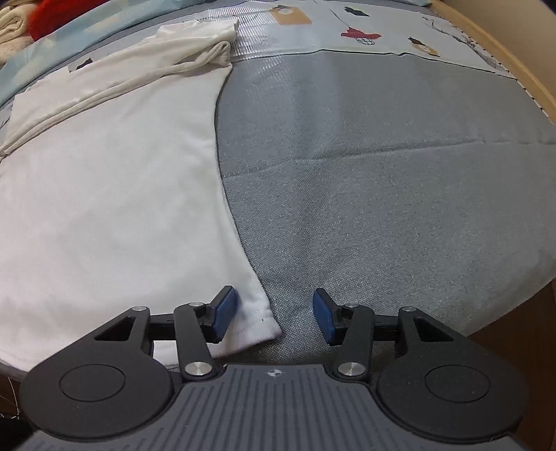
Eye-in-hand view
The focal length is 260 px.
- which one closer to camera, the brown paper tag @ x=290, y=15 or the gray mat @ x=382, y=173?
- The gray mat.
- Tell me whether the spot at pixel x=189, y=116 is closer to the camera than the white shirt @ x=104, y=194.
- No.
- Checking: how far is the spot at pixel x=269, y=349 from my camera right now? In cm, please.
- 15.3 centimeters.
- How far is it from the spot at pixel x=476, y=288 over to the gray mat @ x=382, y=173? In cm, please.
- 12.9 centimeters.
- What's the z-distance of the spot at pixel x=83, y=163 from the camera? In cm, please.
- 22.5 centimeters.
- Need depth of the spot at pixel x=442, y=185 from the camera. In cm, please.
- 20.0 centimeters.
